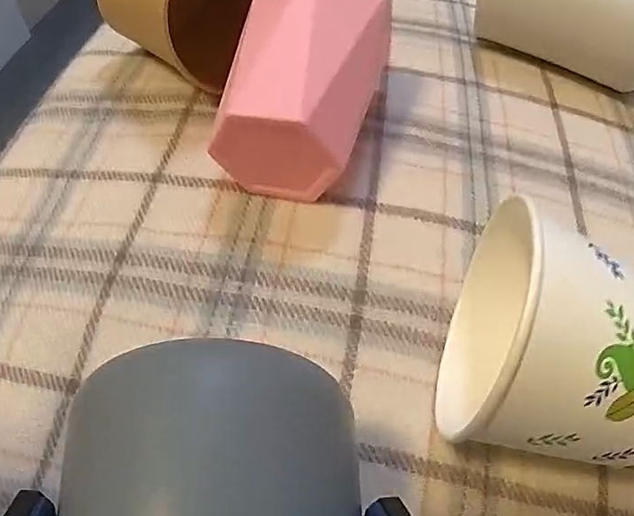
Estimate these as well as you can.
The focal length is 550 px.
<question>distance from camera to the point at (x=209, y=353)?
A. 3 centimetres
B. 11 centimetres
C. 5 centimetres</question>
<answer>B.</answer>
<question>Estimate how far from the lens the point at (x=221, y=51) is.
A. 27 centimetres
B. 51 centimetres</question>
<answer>A.</answer>
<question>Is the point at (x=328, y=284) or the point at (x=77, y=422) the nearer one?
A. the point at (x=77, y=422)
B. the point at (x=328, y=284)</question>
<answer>A.</answer>
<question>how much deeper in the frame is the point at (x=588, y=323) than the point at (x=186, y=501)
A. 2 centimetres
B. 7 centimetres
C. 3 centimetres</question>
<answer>C.</answer>
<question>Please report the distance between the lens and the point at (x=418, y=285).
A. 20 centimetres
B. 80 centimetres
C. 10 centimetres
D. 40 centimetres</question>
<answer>A.</answer>
